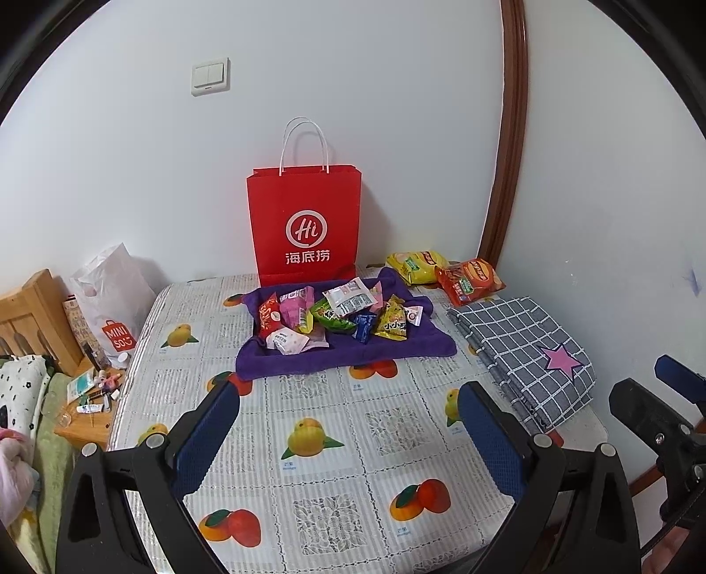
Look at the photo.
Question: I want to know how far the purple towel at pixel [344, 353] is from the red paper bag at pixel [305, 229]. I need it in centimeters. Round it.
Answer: Approximately 27 centimeters.

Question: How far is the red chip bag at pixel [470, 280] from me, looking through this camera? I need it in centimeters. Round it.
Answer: Approximately 62 centimeters.

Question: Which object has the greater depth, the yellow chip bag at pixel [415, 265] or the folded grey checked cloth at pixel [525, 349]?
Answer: The yellow chip bag.

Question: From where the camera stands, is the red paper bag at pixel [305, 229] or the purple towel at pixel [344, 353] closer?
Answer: The purple towel.

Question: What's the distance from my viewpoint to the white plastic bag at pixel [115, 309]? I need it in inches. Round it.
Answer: Approximately 19 inches.

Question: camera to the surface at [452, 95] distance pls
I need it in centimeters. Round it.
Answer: Approximately 51 centimeters.

